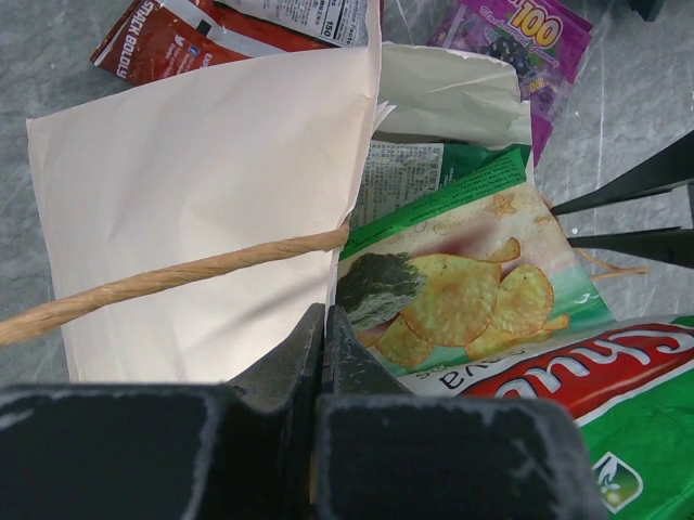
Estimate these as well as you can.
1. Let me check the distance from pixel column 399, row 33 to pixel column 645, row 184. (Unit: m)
0.29 meters
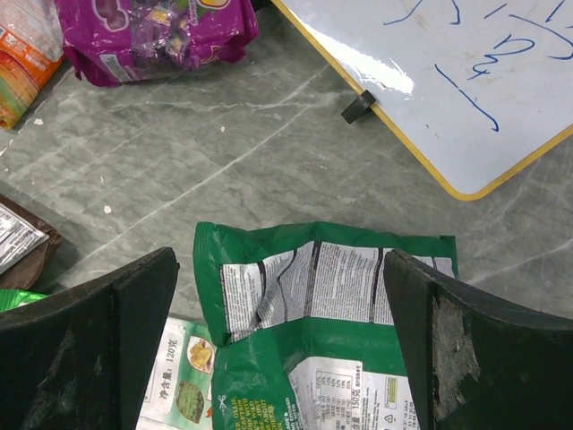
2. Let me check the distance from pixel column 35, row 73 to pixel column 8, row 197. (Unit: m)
0.12 meters
